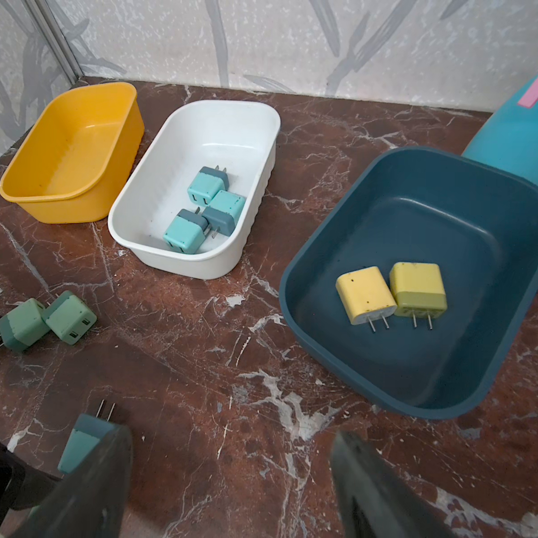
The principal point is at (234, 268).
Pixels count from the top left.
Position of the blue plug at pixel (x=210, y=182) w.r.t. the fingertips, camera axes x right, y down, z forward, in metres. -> (-0.025, -0.162, 0.310)
